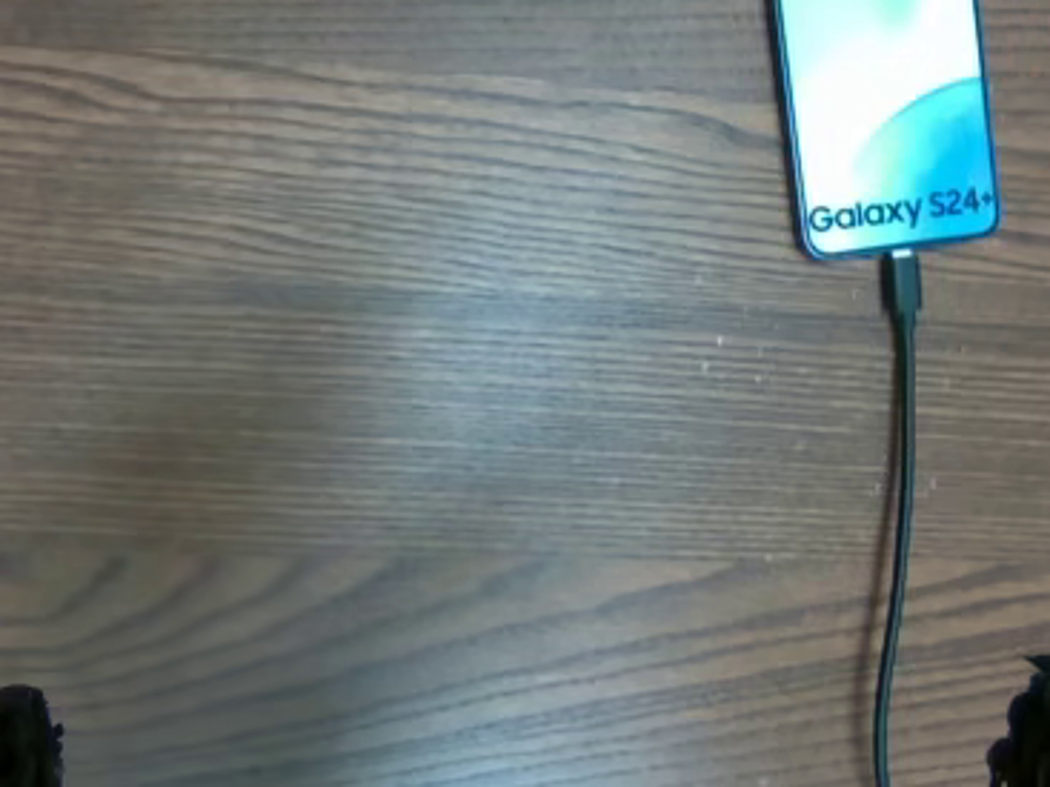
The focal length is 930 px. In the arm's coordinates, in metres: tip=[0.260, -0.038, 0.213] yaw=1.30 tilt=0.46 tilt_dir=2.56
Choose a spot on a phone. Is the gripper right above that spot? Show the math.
Phone: pixel (876, 4)
Spot straight below the gripper: (402, 492)
Gap right in the image ≈ 0.163 m
Gap up in the image ≈ 0.172 m
Image right, in the arm's axes = (cos(yaw), sin(yaw)) = (cos(1.30), sin(1.30)) = (0.267, 0.964)
Image up, in the arm's axes = (-sin(yaw), cos(yaw)) = (-0.964, 0.267)
Move = gap right * image right + gap up * image up = 0.163 * (0.267, 0.964) + 0.172 * (-0.964, 0.267) = (-0.122, 0.203) m
Target = tip + move = (0.260, -0.038) + (-0.122, 0.203) = (0.138, 0.165) m
Distance to move = sqrt((-0.122)^2 + 0.203^2) = 0.237 m
Lined up (within 0.02 m)? 0.237 >= 0.02, so no
